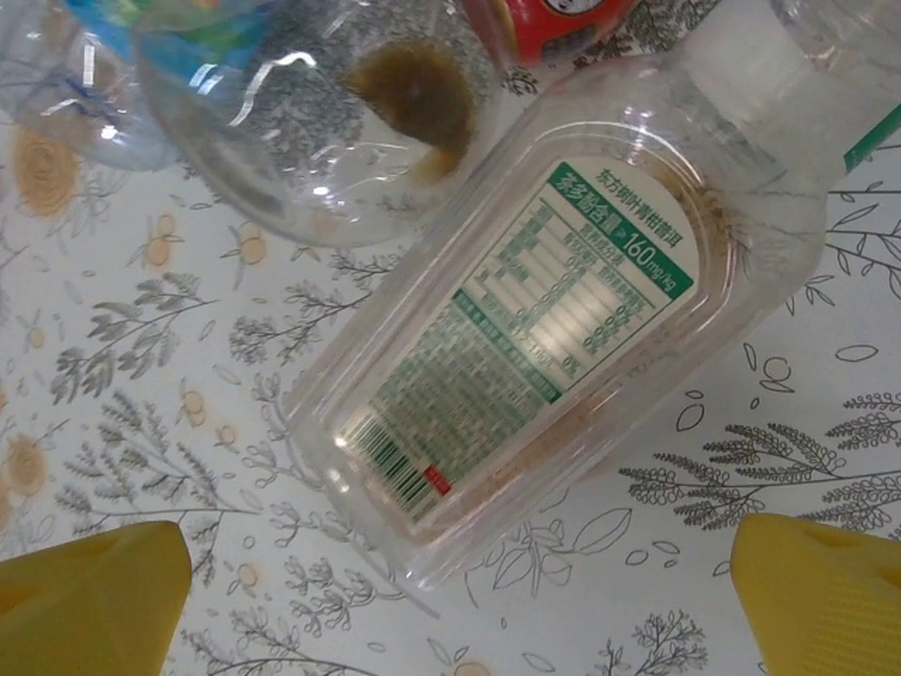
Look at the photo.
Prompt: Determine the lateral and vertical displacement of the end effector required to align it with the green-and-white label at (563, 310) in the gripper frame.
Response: 1.8 cm right, 3.6 cm up

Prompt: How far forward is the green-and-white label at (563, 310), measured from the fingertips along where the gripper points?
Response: ~1.7 cm

